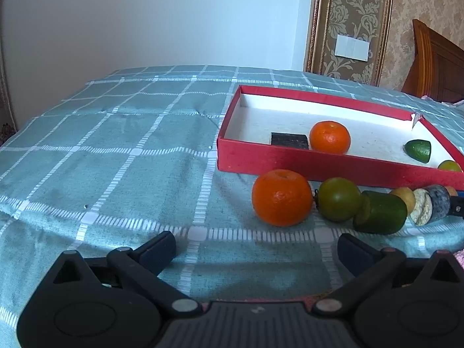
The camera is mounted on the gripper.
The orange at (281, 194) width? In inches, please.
Approximately 1.7in.
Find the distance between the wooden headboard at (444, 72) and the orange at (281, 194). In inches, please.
Around 58.0in.
